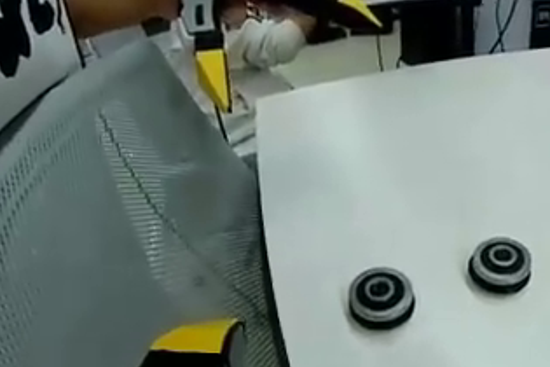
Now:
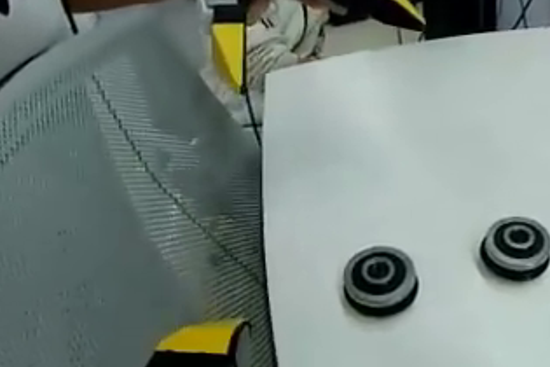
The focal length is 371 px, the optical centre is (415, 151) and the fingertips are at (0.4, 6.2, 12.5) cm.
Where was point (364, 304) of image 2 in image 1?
[367, 319]
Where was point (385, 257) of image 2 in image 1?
[385, 277]
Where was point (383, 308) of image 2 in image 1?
[384, 322]
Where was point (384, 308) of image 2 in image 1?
[386, 322]
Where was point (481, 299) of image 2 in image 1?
[470, 312]
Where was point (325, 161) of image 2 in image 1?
[319, 188]
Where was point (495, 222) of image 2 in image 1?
[480, 243]
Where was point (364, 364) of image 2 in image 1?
out of view
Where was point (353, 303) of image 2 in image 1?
[358, 318]
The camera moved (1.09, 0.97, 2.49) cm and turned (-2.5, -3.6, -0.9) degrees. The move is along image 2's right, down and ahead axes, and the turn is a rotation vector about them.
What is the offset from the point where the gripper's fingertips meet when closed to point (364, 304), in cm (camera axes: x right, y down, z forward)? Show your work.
In image 1: (367, 319)
Lens distortion: significant, but it mostly cancels in the depth
Corrected for the turn = (367, 319) rotated by (2.5, 3.6, 0.9) degrees = (389, 298)
Parallax in x = 389 - 364 = 25 px
Pixels from centre = 389 - 415 = -26 px
Depth = (focal length · move right - pixels from centre · move ahead) / parallax = (371 · 1.09 - (-26) · 2.49) / 25 = (404.39 - (-64.74)) / 25 = 469.13 / 25 = 18.8 cm
Right of the camera ≈ -2.8 cm
Down from the camera ≈ 8.3 cm
Offset = (right, down, depth) - fingertips = (-2.8, 8.3, 18.8) - (0.4, 6.2, 12.5) = (-3.2, 2.1, 6.3) cm
Between the fingers? no
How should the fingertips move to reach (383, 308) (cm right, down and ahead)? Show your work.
In image 1: (384, 322)
Lens distortion: significant, but it mostly cancels in the depth
Corrected for the turn = (384, 322) rotated by (2.5, 3.6, 0.9) degrees = (405, 302)
Parallax in x = 405 - 383 = 22 px
Pixels from centre = 405 - 415 = -10 px
Depth = (focal length · move right - pixels from centre · move ahead) / parallax = (371 · 1.09 - (-10) · 2.49) / 22 = (404.39 - (-24.9)) / 22 = 429.29 / 22 = 19.5 cm
Right of the camera ≈ -1.8 cm
Down from the camera ≈ 8.8 cm
Offset = (right, down, depth) - fingertips = (-1.8, 8.8, 19.5) - (0.4, 6.2, 12.5) = (-2.2, 2.6, 7.0) cm
Between the fingers? no
